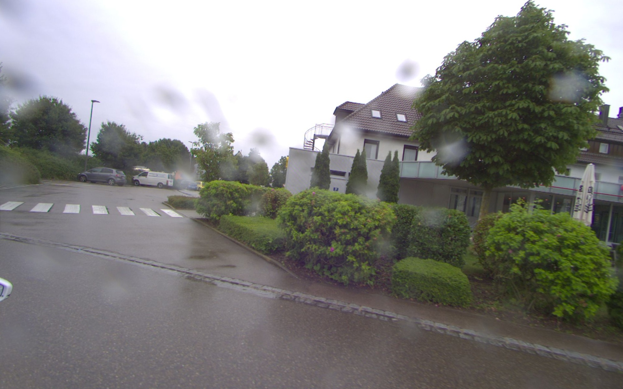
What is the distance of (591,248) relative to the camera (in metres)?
4.92

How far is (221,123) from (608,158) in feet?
100

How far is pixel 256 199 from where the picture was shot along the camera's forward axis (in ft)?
40.0

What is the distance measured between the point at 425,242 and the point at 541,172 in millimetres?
5399

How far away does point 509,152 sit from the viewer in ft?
30.9

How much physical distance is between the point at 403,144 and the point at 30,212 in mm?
22625

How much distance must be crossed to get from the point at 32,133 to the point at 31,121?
1.36 meters

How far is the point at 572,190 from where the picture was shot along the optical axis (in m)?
16.5

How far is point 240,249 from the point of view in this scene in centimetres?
786

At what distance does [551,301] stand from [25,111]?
39.6m

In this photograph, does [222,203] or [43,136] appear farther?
[43,136]

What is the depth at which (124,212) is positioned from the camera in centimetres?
1149

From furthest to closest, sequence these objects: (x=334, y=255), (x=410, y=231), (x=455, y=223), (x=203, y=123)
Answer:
(x=203, y=123) → (x=410, y=231) → (x=455, y=223) → (x=334, y=255)

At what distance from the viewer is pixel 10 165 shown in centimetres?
1737

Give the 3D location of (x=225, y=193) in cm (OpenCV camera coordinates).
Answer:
(-282, -31, 1033)

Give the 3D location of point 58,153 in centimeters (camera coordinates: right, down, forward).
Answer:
(-2514, -472, 3167)

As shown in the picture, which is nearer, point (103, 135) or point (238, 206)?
point (238, 206)

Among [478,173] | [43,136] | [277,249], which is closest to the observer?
[277,249]

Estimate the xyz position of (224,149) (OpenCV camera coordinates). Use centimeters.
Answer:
(-440, -255, 1589)

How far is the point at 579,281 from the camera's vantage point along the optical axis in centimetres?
478

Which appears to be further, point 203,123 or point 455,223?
point 203,123

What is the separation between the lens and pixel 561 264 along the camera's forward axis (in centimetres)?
495

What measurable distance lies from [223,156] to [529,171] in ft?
43.6
